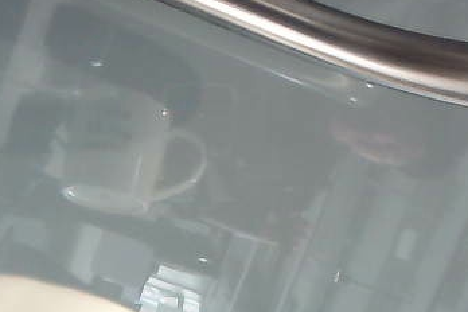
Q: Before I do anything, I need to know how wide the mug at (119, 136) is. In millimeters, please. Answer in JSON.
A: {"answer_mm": 78}
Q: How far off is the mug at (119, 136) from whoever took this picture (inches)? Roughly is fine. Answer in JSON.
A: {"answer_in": 13}
